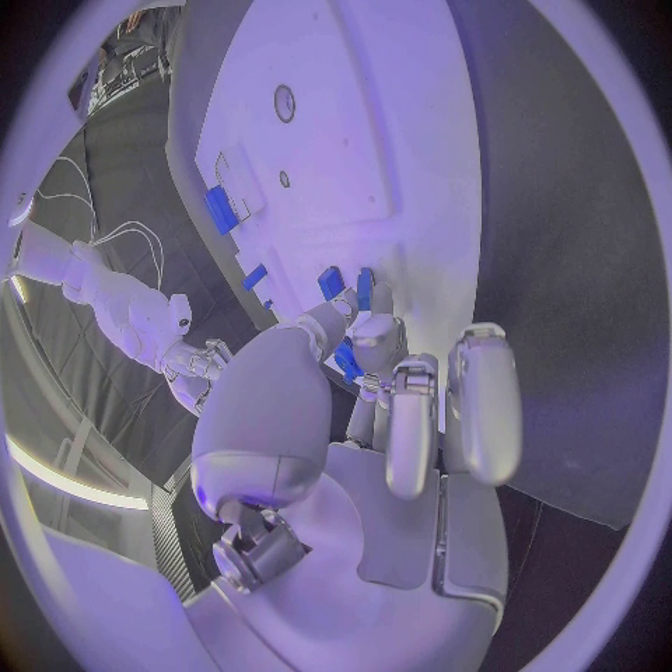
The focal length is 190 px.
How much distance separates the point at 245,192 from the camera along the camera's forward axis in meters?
0.172

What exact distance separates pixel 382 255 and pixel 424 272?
0.030 m

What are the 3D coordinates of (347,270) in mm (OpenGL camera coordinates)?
(7, 46, -159)

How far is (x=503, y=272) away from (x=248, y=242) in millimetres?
330

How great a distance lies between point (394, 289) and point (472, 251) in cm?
6.0

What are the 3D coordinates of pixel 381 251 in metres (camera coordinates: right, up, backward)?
(0.029, 0.047, -0.124)

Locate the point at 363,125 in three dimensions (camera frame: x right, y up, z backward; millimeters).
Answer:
(13, 89, -76)

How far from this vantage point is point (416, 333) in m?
0.158

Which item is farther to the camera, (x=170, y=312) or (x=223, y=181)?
(x=170, y=312)

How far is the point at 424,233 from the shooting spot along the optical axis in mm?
100

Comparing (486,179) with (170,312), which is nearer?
(486,179)

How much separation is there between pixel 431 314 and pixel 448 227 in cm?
5.7

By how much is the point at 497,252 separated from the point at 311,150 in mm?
125

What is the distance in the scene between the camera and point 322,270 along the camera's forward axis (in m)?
0.187

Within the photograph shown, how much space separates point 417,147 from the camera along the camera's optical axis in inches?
2.87

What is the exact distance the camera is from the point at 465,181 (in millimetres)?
68

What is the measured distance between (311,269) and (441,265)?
0.141m

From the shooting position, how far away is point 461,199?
0.246ft

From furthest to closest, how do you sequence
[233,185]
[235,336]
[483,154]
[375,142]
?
1. [235,336]
2. [233,185]
3. [375,142]
4. [483,154]

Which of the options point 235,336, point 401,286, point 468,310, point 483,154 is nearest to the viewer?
point 483,154

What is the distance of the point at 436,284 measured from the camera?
0.116m

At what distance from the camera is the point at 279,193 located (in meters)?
0.155

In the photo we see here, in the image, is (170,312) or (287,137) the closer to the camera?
(287,137)
